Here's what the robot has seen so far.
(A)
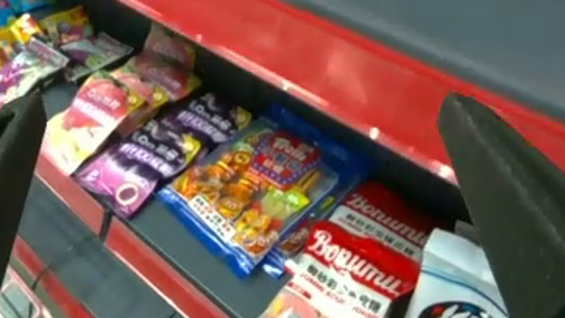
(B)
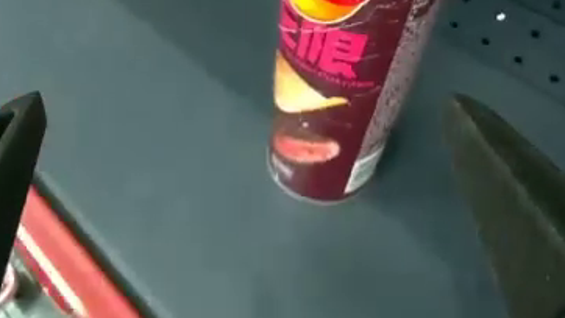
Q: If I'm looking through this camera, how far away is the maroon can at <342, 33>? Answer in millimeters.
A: 201 millimeters
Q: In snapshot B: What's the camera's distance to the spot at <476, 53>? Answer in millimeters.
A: 400 millimeters
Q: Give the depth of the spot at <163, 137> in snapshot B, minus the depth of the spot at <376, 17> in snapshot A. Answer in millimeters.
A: 72 millimeters
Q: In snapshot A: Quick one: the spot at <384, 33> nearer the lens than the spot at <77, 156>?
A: yes
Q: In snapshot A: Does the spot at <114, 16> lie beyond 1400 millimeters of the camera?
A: no
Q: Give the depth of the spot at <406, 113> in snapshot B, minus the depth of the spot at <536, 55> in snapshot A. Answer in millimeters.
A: 114 millimeters
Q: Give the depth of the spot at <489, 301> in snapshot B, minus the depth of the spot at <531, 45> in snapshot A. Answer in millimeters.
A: 42 millimeters
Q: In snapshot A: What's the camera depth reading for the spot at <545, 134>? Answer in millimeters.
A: 228 millimeters
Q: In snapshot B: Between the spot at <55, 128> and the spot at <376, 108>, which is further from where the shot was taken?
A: the spot at <55, 128>
